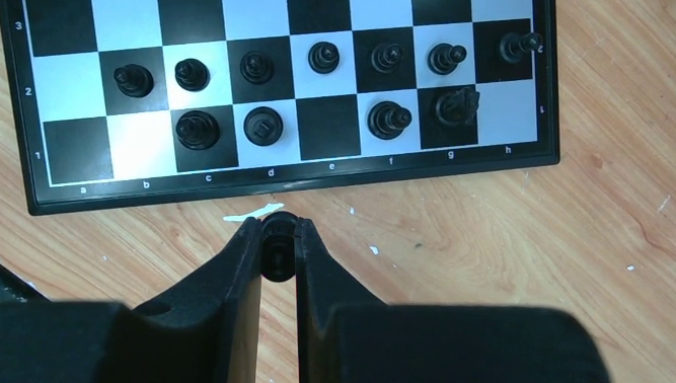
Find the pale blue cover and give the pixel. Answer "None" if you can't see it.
None
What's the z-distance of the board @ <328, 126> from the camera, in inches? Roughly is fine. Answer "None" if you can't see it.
9 inches.
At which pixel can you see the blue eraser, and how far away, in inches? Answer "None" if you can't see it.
None
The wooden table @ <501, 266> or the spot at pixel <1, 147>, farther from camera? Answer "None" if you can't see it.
The wooden table @ <501, 266>.
